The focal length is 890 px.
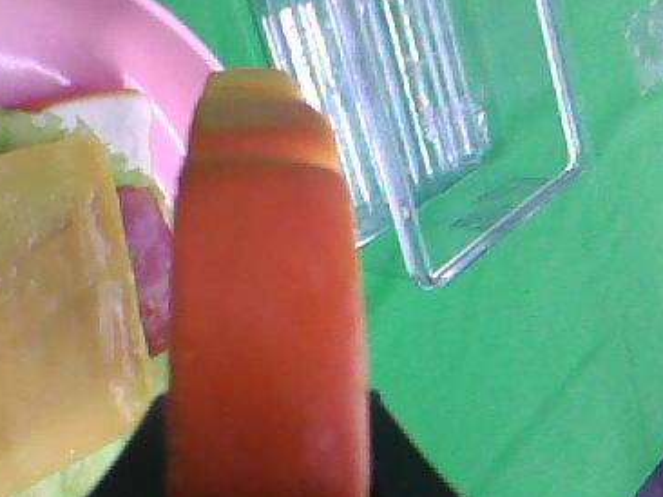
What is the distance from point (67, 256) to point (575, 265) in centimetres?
34.5

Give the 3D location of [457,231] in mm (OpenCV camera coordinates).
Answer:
(49, -7, 353)

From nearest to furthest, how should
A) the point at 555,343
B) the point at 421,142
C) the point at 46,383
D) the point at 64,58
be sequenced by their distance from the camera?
the point at 46,383 < the point at 64,58 < the point at 421,142 < the point at 555,343

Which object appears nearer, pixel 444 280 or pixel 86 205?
pixel 86 205

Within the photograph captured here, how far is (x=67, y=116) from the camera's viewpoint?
0.763 feet

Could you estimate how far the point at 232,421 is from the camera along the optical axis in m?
0.084

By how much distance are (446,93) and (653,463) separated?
30.1cm

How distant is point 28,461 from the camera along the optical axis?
212 millimetres

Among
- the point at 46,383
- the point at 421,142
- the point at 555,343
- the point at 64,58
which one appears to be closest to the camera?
the point at 46,383

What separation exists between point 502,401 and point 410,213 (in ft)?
0.551

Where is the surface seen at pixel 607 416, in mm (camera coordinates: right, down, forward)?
(157, 95, 533)

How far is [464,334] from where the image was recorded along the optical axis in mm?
422

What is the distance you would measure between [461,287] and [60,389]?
0.239 meters

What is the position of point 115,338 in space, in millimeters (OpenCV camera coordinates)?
(-56, 23, 230)

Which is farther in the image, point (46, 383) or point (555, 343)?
point (555, 343)

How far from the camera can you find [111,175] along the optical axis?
23.5 centimetres

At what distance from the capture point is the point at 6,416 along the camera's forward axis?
20.7 centimetres

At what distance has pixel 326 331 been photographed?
0.283ft

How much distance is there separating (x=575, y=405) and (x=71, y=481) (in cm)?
33.9

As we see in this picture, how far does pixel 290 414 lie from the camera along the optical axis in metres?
0.084

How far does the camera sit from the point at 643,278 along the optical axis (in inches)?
22.45

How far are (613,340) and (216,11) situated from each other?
334 millimetres

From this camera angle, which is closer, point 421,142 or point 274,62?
point 274,62
